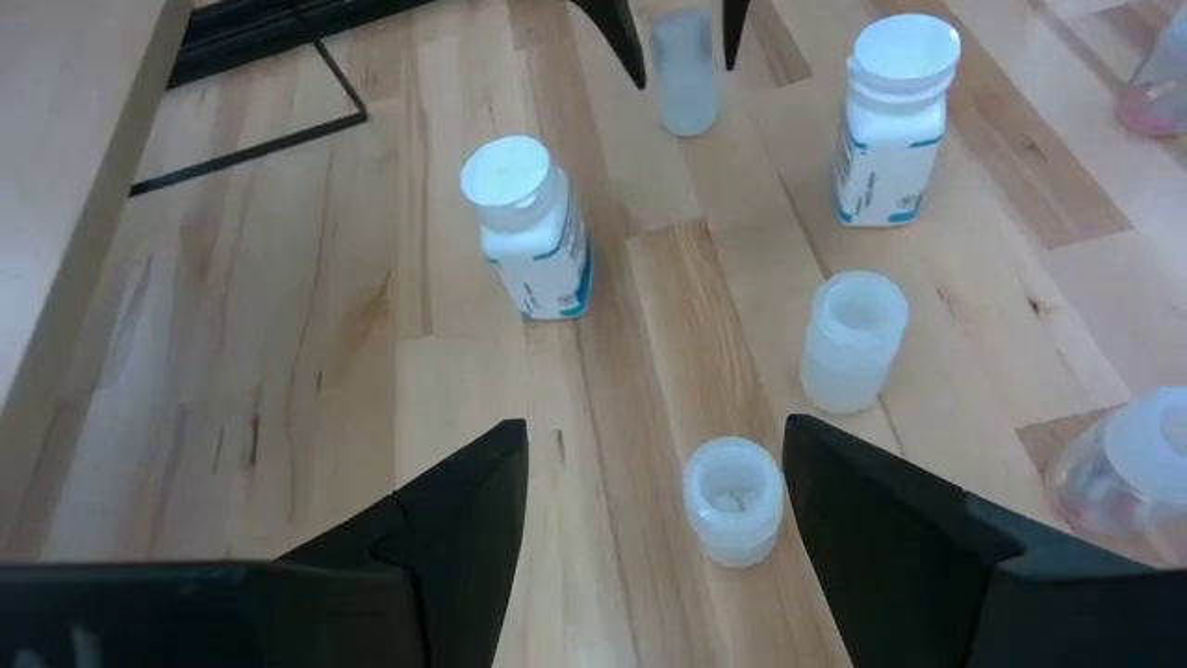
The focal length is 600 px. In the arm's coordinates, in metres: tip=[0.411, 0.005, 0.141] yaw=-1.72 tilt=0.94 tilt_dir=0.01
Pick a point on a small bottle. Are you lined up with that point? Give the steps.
Small bottle: at (735, 496)
Spot straight below the gripper: (711, 592)
Error right in the picture ~ 0.013 m
Error up in the picture ~ 0.018 m
Picture right, in the arm's axes = (cos(yaw), sin(yaw)) = (cos(-1.72), sin(-1.72)) = (-0.149, -0.989)
Picture up, in the arm's axes = (-sin(yaw), cos(yaw)) = (0.989, -0.149)
Move = error right * picture right + error up * picture up = 0.013 * (-0.149, -0.989) + 0.018 * (0.989, -0.149) = (0.016, -0.016) m
Target = tip + move = (0.411, 0.005) + (0.016, -0.016) = (0.427, -0.011) m
Distance to move = sqrt(0.016**2 + (-0.016)**2) = 0.023 m
Lined up (within 0.02 m)? 0.023 >= 0.02, so no
